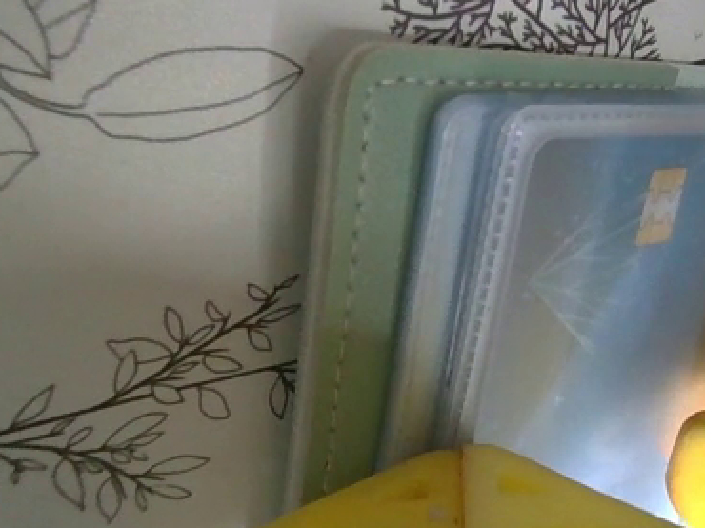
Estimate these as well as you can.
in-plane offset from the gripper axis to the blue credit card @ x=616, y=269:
0.021 m to the right / 0.020 m up
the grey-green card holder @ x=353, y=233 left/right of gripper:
left
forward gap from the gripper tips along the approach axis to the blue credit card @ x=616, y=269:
0.019 m
